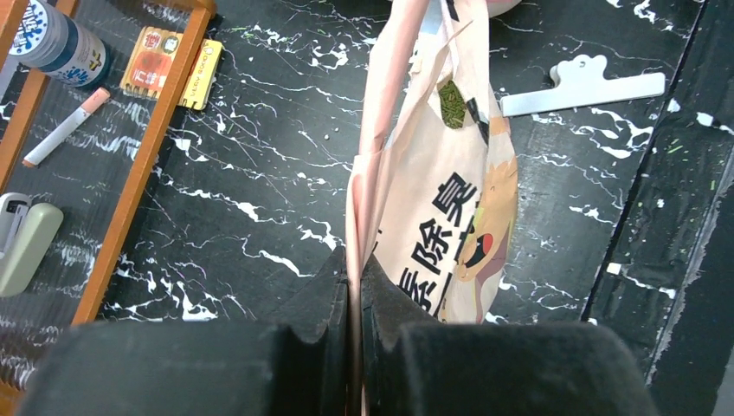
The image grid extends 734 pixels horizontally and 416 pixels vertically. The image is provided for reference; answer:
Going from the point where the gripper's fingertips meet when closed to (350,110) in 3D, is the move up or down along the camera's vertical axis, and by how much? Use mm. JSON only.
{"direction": "up", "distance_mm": 124}

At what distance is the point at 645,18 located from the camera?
36.4 cm

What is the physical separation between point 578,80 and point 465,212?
27.9cm

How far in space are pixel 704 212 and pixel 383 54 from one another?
40.0 cm

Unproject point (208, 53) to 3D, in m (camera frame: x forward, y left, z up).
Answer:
(0.411, 0.168, 0.175)

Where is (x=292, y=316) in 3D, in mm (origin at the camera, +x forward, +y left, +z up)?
(81, 15, -23)

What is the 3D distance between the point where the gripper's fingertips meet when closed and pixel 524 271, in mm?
266

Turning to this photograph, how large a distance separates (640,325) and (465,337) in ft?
1.345

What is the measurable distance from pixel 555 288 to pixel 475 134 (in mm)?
251

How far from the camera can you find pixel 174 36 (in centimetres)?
41.9

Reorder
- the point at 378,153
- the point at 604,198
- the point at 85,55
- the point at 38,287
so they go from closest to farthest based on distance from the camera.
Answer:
the point at 378,153 → the point at 604,198 → the point at 85,55 → the point at 38,287

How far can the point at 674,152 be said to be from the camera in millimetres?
351

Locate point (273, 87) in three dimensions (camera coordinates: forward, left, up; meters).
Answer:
(0.409, 0.094, 0.135)

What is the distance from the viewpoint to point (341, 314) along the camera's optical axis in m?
0.082

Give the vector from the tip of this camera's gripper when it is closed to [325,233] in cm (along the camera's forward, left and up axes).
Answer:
(23.7, 3.3, -0.5)

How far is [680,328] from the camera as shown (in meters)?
0.335

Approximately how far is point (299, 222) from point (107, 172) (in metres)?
0.235

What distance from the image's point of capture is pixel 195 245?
15.93 inches

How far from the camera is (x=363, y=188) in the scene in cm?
10.4

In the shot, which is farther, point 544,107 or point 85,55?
point 85,55

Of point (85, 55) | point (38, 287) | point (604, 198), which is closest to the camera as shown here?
point (604, 198)

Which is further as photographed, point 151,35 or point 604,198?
point 151,35

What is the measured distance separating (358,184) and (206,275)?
1.138ft

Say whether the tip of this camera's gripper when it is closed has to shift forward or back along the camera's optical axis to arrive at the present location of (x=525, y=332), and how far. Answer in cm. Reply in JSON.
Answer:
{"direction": "back", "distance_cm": 11.7}

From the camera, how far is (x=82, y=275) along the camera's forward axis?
16.44 inches

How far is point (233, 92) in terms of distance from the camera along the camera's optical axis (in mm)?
415
